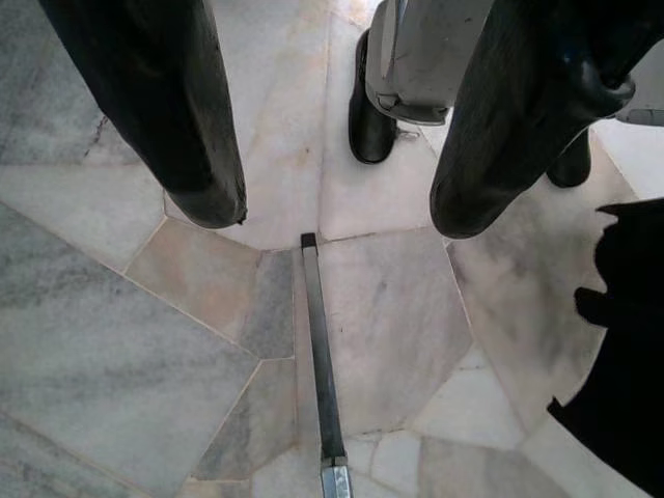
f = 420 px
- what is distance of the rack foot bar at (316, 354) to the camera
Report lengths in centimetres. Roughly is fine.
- I'd say 59 centimetres.
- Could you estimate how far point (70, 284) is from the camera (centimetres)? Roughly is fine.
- 64 centimetres or so.
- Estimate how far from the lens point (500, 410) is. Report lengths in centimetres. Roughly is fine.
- Its depth is about 68 centimetres.
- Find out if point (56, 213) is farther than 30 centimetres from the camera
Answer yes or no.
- Yes.
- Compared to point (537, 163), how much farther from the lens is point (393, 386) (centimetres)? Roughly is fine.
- 60 centimetres more distance.
